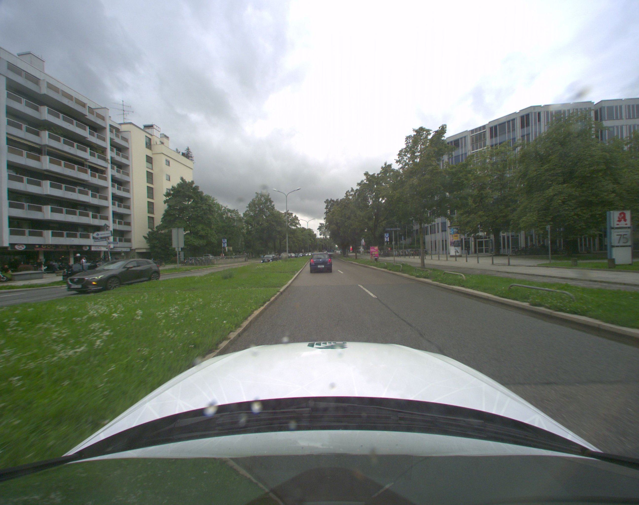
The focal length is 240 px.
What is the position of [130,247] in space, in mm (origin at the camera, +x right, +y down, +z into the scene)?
(-33079, -581, 40892)

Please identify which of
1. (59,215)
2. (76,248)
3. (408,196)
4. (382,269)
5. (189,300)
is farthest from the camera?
(76,248)

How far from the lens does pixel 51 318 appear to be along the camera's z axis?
4.53m

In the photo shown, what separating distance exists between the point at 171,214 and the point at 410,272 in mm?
42466

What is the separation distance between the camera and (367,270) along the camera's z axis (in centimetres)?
1919

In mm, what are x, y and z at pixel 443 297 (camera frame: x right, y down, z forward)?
(3892, 1477, 7815)

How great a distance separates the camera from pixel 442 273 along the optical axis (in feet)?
42.1

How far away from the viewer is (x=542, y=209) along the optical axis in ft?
67.2

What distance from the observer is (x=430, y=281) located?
11.0 metres

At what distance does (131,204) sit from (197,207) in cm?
1111

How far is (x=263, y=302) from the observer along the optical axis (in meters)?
6.59

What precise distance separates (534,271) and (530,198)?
1615 centimetres

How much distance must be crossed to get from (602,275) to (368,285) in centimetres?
912

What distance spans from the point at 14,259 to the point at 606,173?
6183 cm

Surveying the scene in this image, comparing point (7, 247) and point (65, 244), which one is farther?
point (65, 244)

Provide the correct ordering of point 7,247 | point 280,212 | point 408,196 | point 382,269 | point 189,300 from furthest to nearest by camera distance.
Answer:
point 280,212
point 7,247
point 382,269
point 408,196
point 189,300

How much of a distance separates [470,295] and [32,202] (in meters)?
43.8

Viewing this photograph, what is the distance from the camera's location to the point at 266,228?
2374 inches

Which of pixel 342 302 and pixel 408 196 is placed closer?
pixel 342 302

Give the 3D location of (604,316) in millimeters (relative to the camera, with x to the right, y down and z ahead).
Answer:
(5337, 1238, 4555)

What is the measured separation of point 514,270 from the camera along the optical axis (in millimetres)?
12771

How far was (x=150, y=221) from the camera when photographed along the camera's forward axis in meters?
45.9

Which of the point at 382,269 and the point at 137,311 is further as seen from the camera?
the point at 382,269
